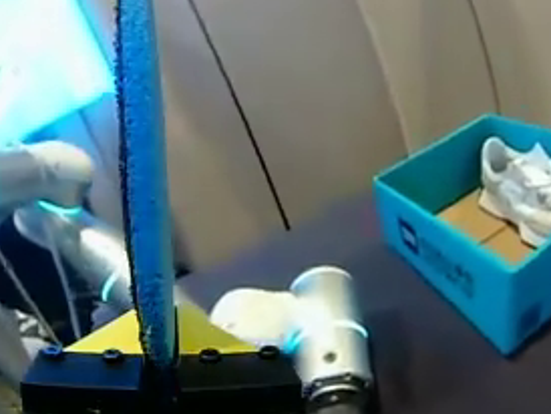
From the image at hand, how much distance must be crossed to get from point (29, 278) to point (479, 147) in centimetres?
206.6

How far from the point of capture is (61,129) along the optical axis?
178.9 centimetres

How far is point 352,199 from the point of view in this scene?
3.309 ft

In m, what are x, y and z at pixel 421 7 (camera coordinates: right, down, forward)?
(0.756, -0.910, 1.805)

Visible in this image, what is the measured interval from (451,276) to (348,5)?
1.47 meters

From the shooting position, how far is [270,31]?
174.0cm

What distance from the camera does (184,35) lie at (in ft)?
5.71

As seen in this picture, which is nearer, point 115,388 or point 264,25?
point 115,388

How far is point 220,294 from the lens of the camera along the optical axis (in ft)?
2.85

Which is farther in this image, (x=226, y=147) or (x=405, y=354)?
(x=226, y=147)

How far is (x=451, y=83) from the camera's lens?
78.36 inches

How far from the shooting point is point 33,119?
1.55 metres

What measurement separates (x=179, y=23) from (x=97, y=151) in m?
0.73

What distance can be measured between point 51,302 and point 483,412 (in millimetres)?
2159

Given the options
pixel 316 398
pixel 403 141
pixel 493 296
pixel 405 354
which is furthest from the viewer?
pixel 403 141

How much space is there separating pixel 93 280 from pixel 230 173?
4.839ft

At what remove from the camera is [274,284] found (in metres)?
0.83

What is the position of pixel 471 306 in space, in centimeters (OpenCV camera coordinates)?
(27.9, 14.1, 53.7)

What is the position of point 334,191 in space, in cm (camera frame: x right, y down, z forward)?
(29.5, -6.9, 208.6)

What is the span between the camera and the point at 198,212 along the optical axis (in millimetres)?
2117

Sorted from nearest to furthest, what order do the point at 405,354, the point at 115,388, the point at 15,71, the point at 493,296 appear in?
the point at 115,388 → the point at 493,296 → the point at 405,354 → the point at 15,71

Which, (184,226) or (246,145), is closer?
(246,145)

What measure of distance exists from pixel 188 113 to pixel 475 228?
1.49m
